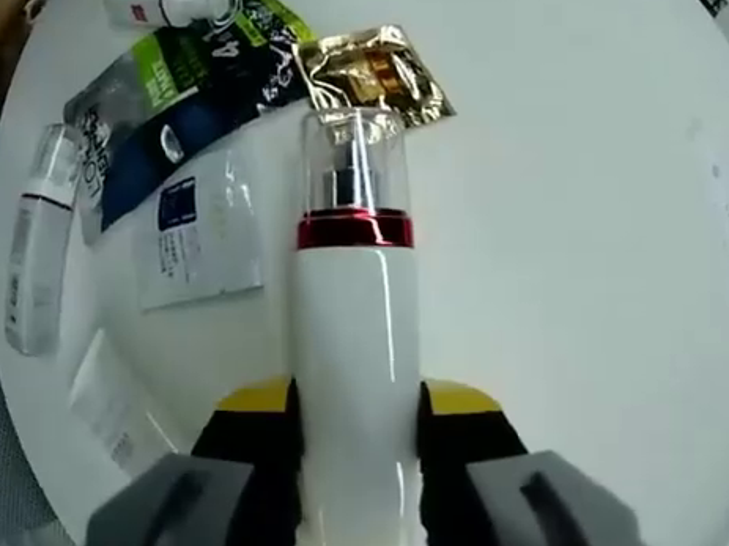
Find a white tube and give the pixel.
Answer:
(33, 243)

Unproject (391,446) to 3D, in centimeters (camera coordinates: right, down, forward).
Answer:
(0.8, 5.2, 9.0)

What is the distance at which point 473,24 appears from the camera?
0.148 m

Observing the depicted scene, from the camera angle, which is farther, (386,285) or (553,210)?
(553,210)

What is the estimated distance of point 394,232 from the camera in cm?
9.6

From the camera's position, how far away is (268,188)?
0.435 feet

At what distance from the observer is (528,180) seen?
0.457ft

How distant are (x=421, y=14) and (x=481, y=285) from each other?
15.4 cm

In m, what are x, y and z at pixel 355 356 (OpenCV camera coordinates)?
(-0.003, 0.023, 0.090)

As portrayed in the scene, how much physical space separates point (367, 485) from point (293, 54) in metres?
0.185

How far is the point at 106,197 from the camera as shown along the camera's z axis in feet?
0.409

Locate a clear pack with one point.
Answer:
(202, 243)

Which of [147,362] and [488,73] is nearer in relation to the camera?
[147,362]

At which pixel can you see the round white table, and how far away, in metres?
[605, 140], 0.145 metres

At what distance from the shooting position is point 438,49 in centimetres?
14.4

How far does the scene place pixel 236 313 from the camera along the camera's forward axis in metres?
0.128

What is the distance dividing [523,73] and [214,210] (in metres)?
0.176

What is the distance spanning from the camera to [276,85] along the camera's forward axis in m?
0.134

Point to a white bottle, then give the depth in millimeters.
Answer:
(355,361), 89 millimeters

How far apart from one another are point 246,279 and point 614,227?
18.4 centimetres
